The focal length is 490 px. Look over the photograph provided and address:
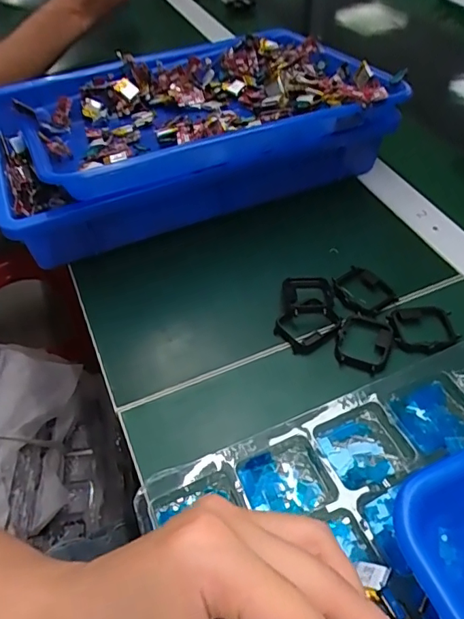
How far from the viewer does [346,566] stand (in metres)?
0.188

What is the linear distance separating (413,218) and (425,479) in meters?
0.283

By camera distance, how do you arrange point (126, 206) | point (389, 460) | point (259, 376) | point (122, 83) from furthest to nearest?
point (122, 83) → point (126, 206) → point (259, 376) → point (389, 460)

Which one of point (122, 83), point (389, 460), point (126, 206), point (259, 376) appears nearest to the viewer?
point (389, 460)

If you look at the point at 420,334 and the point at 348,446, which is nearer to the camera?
the point at 348,446

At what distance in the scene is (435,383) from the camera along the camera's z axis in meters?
0.334

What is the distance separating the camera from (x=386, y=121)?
44.6 cm

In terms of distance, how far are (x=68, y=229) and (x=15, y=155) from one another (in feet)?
0.599

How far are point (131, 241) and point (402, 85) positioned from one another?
0.901 ft

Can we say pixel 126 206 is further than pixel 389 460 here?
Yes

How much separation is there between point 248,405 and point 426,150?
1.223 m

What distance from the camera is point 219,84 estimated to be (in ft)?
1.681

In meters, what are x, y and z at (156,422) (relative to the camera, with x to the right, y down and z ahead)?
(-0.052, 0.077, 0.336)

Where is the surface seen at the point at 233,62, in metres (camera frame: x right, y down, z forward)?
(0.001, -0.267, 0.534)

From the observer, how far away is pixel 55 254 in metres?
0.413

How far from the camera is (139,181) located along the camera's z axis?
1.211 ft

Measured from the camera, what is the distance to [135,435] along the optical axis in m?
0.334

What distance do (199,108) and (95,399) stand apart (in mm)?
682

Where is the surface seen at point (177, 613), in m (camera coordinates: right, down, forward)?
(-0.016, 0.091, 0.147)

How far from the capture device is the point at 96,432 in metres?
0.900

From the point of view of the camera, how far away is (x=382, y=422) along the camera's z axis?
1.046 ft

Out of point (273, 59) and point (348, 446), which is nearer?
point (348, 446)

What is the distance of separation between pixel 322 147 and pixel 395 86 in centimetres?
8.5
